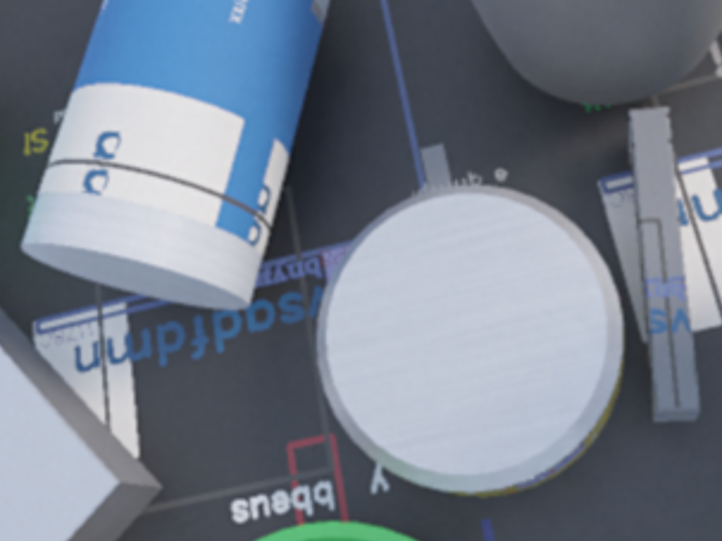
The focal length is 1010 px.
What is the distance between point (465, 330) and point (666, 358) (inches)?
2.1
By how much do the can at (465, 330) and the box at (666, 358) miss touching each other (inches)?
0.3
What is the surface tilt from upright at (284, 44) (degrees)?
20
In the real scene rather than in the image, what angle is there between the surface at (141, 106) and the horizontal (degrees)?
8
